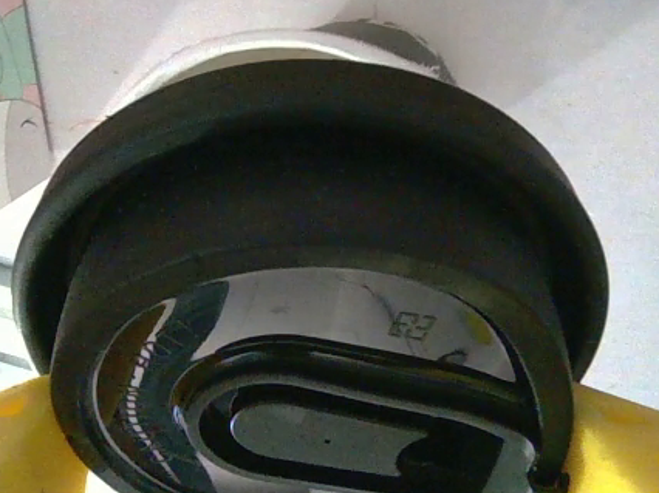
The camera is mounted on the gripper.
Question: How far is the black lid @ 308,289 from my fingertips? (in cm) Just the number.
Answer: 3.0

